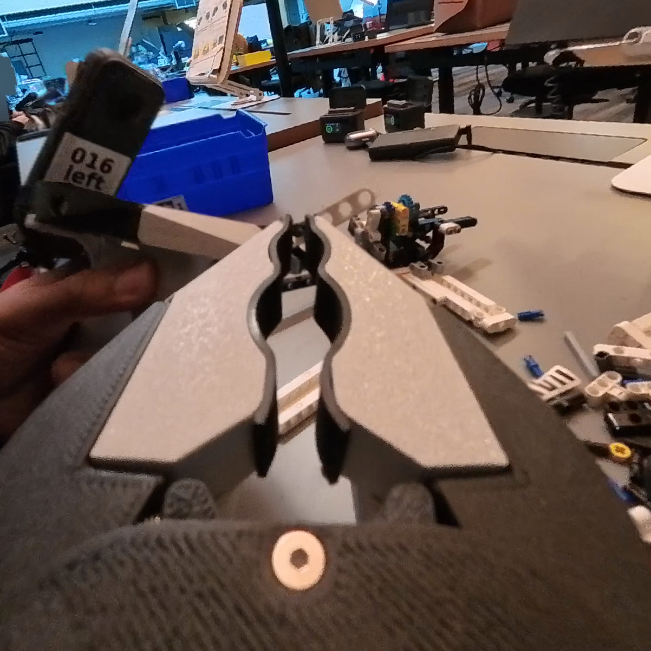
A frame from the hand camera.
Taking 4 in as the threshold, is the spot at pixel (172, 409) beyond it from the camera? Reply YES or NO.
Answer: NO
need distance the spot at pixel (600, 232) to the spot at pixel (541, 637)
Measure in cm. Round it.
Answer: approx 41 cm
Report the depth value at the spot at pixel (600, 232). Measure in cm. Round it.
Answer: Looks like 38 cm.
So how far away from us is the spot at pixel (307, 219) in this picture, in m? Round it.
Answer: It's 0.13 m away.
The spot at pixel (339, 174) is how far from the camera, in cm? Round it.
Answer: It's 62 cm away.
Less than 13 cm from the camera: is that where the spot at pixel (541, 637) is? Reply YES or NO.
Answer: YES
